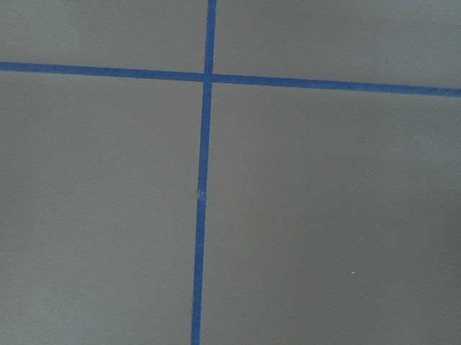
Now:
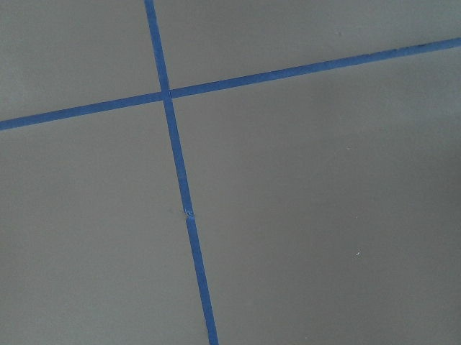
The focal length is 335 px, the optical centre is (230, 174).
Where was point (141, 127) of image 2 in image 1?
[177, 102]
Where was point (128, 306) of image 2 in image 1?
[124, 267]
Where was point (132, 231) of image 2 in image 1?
[144, 197]
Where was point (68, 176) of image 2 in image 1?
[98, 131]
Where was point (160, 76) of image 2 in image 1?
[207, 59]
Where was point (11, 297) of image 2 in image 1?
[17, 232]
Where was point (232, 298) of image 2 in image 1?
[222, 284]
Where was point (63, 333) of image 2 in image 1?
[57, 276]
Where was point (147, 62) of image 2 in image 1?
[197, 43]
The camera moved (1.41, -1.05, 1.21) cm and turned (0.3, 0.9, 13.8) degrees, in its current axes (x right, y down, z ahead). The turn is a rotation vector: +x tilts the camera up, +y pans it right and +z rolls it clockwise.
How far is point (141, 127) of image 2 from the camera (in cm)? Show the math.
In image 1: (177, 102)
Lens distortion: small
Without the rotation = (177, 102) rotated by (-0.3, -0.9, -13.8) degrees = (156, 119)
Shift in x = 156 - 141 = 15 px
Pixels from centre = 156 - 230 = -74 px
Depth = (focal length * move right - pixels from centre * move ahead) / shift = (335 * 1.41 - (-74) * 1.21) / 15 = (472.35 - (-89.54)) / 15 = 561.89 / 15 = 37.5 cm
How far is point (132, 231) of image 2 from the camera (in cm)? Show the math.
In image 1: (144, 197)
Lens distortion: small
Without the rotation = (144, 197) rotated by (-0.3, -0.9, -13.8) degrees = (147, 219)
Shift in x = 147 - 132 = 15 px
Pixels from centre = 147 - 230 = -83 px
Depth = (focal length * move right - pixels from centre * move ahead) / shift = (335 * 1.41 - (-83) * 1.21) / 15 = (472.35 - (-100.43)) / 15 = 572.78 / 15 = 38.2 cm
